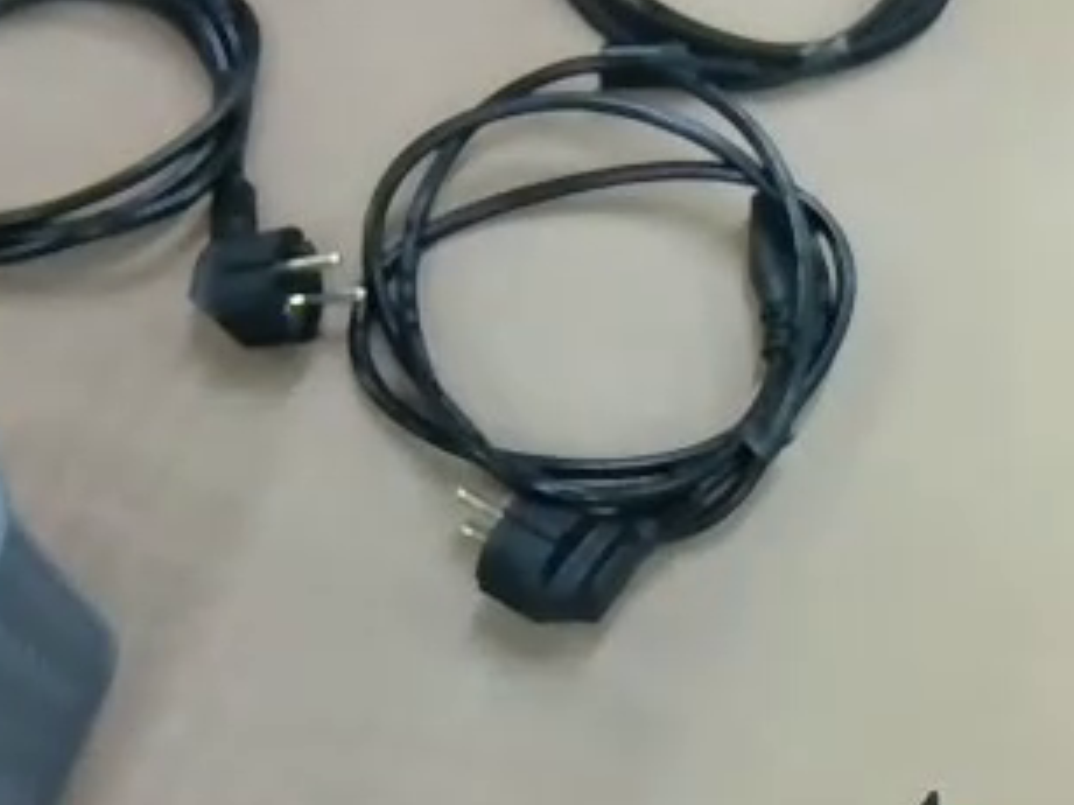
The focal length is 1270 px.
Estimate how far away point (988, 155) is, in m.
0.441
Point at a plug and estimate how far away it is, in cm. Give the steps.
Location: (557, 561)
Edges: (533, 621), (560, 505)
Span in pixels = sqrt((560 - 533)^2 + (621 - 505)^2) = 119 px
True span ≈ 3.4 cm
Depth = focal length * true span / span in pixels = 1270 * 3.4 / 119 = 36.3 cm
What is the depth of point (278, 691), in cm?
37.2
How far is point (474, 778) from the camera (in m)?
0.369
